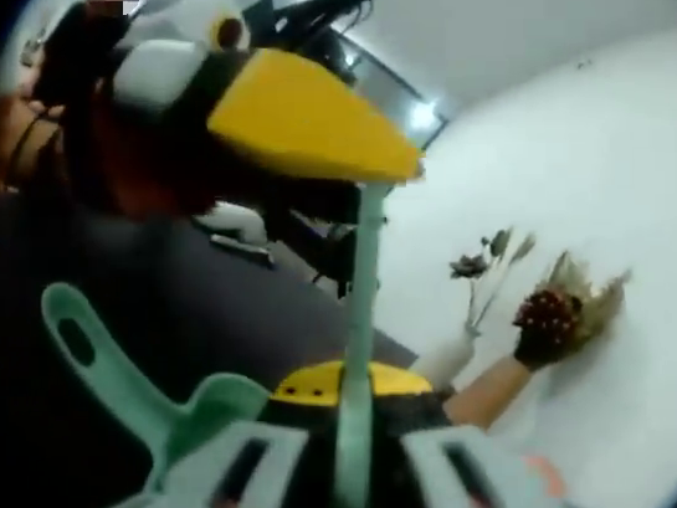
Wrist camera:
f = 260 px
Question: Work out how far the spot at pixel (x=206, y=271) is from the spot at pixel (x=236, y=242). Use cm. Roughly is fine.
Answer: 10 cm.

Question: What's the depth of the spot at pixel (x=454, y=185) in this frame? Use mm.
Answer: 1244 mm.

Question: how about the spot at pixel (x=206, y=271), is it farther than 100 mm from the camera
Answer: Yes.

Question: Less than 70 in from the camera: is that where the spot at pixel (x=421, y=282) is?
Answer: Yes.

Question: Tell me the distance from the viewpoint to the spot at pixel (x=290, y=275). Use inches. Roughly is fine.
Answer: 18 in.

